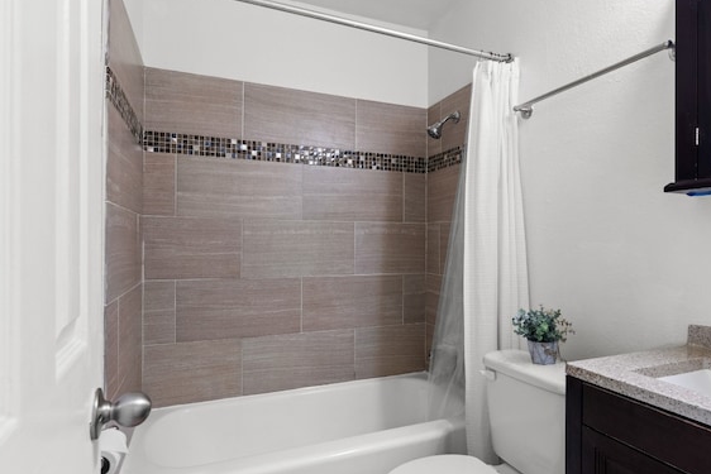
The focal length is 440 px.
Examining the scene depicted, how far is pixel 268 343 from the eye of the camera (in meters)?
2.33

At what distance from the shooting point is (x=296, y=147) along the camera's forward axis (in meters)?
2.39

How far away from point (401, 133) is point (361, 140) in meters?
0.28

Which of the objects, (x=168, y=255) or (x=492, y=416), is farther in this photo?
(x=168, y=255)

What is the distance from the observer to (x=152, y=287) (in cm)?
214

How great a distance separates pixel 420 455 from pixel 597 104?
151 centimetres

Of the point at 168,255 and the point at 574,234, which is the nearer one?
the point at 574,234

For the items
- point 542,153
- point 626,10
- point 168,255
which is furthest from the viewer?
point 168,255

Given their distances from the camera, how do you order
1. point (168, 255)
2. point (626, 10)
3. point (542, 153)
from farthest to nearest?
point (168, 255)
point (542, 153)
point (626, 10)

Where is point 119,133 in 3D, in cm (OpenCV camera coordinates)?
(-84, -37, 159)

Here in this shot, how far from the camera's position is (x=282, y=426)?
2253 millimetres

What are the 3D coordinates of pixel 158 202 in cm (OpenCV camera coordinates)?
(-95, -16, 215)

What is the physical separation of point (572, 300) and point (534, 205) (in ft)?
1.41

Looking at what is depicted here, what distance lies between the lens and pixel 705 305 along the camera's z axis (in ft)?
4.03

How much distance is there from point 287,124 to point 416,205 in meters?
0.90

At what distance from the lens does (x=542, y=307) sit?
1.66m

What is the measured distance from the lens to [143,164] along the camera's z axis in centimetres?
211

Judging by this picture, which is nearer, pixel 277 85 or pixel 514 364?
pixel 514 364

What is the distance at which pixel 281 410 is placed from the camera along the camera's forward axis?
226cm

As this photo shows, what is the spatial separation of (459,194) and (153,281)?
5.01ft

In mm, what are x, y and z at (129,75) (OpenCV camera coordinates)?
(-902, -649, 1793)

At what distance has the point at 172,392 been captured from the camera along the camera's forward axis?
2.16 metres

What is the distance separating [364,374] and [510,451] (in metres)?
1.14
